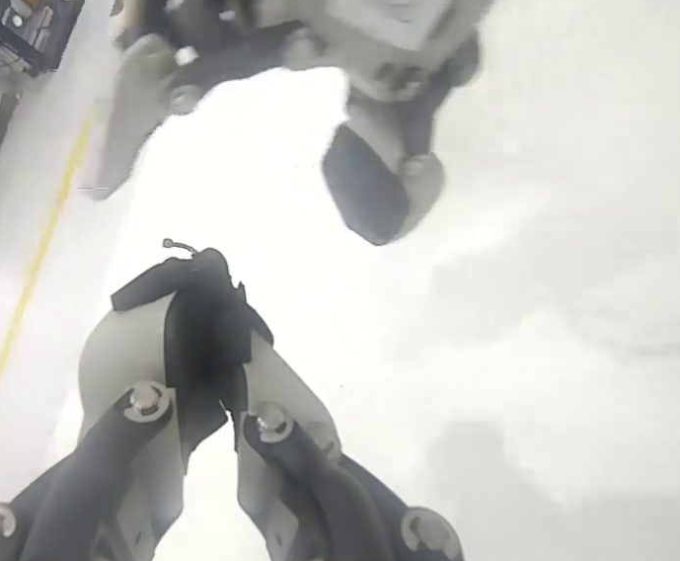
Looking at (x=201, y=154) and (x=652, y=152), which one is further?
(x=201, y=154)

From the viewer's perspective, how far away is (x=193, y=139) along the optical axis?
529 mm

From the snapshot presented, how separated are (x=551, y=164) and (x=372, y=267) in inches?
5.02

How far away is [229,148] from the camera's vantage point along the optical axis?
1.617 feet

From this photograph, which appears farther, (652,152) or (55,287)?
(55,287)

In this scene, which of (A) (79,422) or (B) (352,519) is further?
(A) (79,422)

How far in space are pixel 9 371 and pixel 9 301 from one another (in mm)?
399

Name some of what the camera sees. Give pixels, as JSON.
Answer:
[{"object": "zip tie", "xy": [174, 245]}]

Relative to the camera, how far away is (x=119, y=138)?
0.121 metres

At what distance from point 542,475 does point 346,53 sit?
255mm

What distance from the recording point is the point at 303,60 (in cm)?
12.7

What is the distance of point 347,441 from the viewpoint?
0.333m

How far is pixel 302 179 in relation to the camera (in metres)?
0.432

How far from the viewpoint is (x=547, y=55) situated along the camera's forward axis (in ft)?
1.217

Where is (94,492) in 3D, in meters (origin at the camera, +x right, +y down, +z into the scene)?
(-0.043, 0.037, 0.066)

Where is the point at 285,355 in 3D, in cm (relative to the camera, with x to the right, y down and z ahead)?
(-5.1, 6.5, 37.8)

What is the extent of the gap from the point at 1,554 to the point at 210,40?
0.124m

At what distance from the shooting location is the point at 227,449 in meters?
0.370
